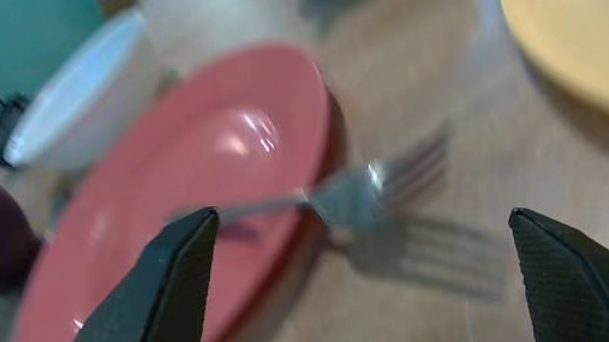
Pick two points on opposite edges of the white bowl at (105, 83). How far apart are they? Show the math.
Real span ≈ 12.1 cm
Edges: (33, 163), (148, 38)
Span in pixels = √((148 − 33)² + (163 − 38)²) = 170 px
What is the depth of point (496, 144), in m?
0.159
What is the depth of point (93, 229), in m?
0.280
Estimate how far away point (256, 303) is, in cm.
17.6
